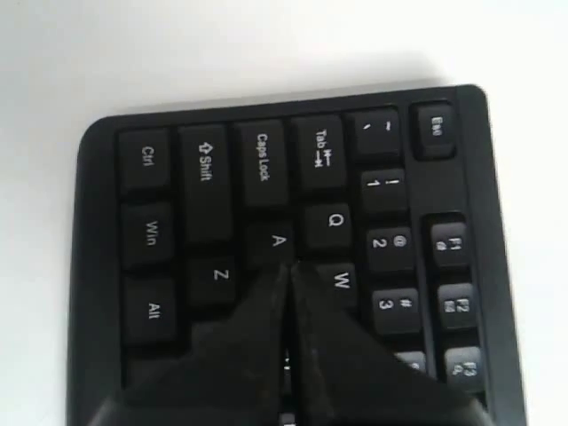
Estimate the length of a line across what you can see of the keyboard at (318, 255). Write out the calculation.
Actual size ≈ 13.9 cm
Endpoints: (72, 256), (505, 255)
Size in pixels = √((505 - 72)² + (256 - 255)²) = 433 px
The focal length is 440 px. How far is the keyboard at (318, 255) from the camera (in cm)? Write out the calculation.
Distance = focal length × actual size / size in pixels = 440 × 13.9 / 433 = 14.1 cm
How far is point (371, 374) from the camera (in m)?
0.06
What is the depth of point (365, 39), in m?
0.17
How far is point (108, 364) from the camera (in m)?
0.14
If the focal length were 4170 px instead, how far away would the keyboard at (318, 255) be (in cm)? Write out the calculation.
Distance = focal length × actual size / size in pixels = 4170 × 13.9 / 433 = 133.9 cm
